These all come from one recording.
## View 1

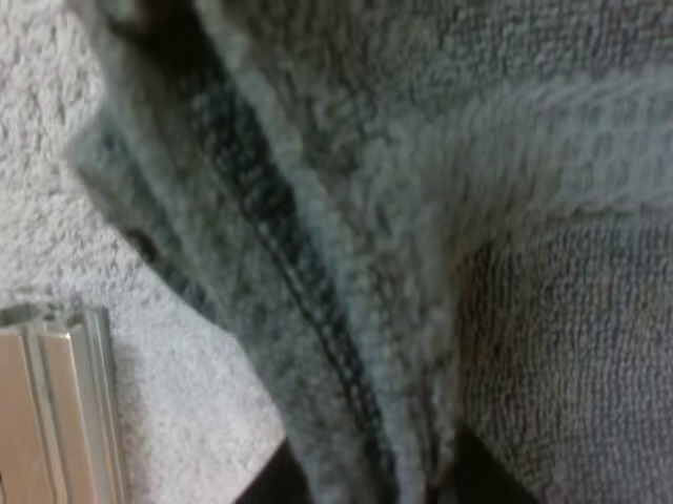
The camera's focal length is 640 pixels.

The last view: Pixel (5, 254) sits 0.16 meters from the camera.
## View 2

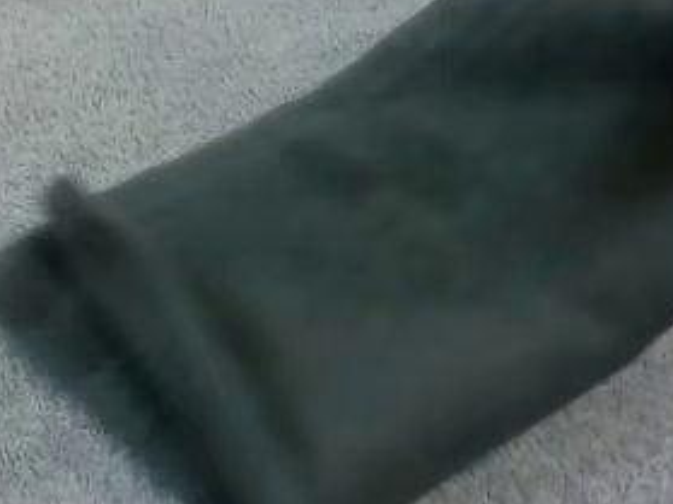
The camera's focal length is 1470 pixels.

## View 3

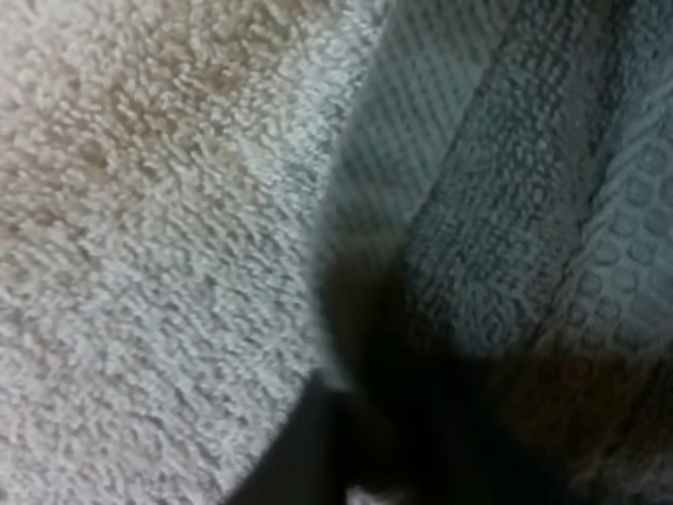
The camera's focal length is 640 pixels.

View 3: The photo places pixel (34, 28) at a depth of 0.10 meters.
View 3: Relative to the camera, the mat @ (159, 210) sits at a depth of 0.11 meters.
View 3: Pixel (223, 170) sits 0.11 meters from the camera.
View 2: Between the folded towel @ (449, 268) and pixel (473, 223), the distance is 0.02 meters.
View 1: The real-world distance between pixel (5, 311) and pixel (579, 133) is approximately 0.14 meters.
